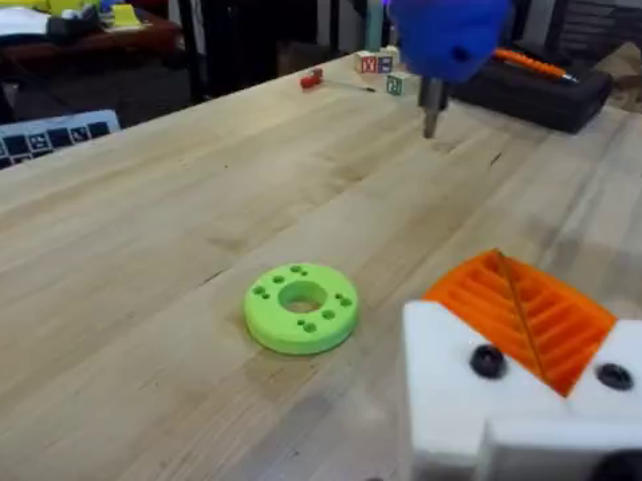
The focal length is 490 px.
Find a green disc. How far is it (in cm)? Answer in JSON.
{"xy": [300, 300], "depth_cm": 40.3}
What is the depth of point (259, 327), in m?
0.357
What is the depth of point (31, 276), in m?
0.408
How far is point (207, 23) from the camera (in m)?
2.388
